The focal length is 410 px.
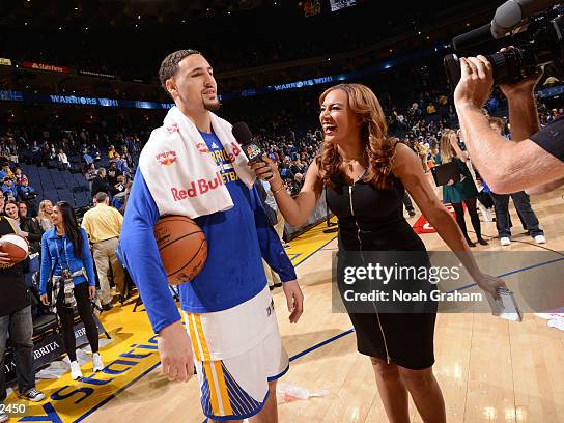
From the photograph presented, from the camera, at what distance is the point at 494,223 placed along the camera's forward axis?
759 centimetres

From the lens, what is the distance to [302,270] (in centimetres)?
677

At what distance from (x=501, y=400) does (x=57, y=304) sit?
4.02 meters

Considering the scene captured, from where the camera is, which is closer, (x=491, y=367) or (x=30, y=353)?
(x=491, y=367)

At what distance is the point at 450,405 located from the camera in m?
2.57

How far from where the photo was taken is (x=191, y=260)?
1583mm

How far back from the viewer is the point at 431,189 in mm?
1935

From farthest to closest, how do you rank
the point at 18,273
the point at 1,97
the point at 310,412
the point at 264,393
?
the point at 1,97, the point at 18,273, the point at 310,412, the point at 264,393

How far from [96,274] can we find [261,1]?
92.5ft

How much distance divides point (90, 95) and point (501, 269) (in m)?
26.9

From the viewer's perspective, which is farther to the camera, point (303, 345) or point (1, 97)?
point (1, 97)

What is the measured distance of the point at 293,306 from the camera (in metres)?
2.06

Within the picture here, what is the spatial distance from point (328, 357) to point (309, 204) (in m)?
1.98

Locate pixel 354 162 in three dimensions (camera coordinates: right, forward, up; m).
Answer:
(0.36, 2.07, 0.25)

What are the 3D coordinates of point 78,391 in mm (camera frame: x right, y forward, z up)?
(-1926, 3823, -1701)

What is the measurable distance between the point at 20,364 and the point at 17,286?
76 cm

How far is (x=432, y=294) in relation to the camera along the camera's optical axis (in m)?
1.89

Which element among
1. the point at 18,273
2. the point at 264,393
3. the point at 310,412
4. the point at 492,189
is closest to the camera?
the point at 492,189

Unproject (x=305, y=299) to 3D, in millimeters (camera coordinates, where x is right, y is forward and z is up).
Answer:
(303, 5330, -1143)

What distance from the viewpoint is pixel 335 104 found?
1.96 meters

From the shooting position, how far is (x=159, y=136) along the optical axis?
162 centimetres

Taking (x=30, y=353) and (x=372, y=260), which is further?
(x=30, y=353)

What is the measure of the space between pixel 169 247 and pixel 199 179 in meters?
0.29
